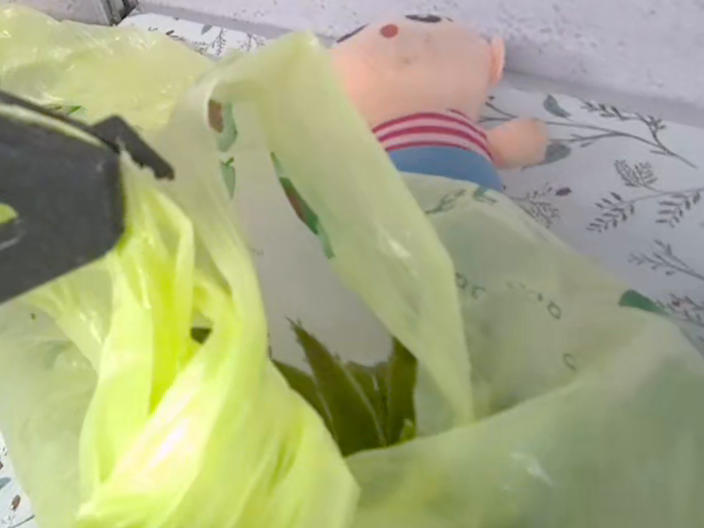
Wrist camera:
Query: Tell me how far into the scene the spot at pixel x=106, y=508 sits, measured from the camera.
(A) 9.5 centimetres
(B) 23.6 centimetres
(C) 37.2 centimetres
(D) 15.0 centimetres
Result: A
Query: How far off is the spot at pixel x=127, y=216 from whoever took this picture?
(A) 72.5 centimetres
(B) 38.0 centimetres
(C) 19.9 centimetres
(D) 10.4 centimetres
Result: D
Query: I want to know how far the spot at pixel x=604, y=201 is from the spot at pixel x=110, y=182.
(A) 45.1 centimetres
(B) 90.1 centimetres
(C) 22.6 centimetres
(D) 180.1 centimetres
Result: A
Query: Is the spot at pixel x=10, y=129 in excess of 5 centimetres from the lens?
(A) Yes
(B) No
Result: A
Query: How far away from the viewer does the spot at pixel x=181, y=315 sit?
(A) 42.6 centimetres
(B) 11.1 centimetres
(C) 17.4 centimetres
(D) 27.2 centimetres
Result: B
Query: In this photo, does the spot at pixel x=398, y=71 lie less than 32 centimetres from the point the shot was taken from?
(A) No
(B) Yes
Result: A
